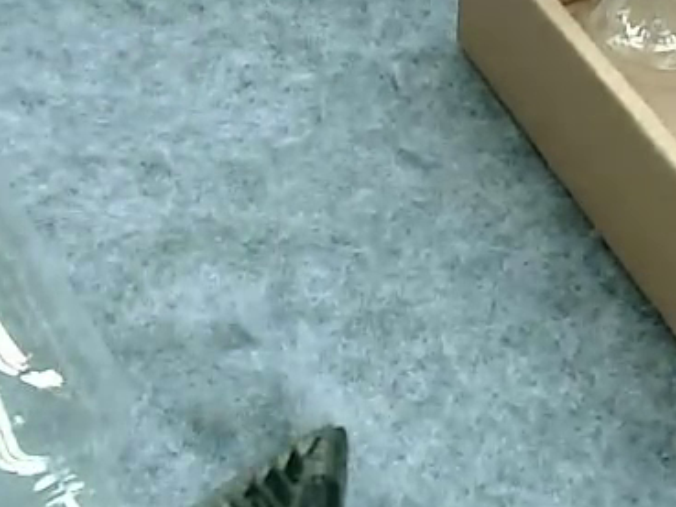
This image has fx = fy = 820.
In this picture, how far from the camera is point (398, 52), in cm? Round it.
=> Looks like 23cm.
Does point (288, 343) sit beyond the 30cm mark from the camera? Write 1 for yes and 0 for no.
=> 0
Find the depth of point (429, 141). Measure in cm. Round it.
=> Its depth is about 22cm.
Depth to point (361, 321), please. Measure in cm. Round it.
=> Depth: 19cm.
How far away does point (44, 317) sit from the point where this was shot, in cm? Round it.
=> 19cm, roughly.
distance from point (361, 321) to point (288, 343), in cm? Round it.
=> It comes to 2cm.
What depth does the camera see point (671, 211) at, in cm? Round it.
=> It's 17cm away.
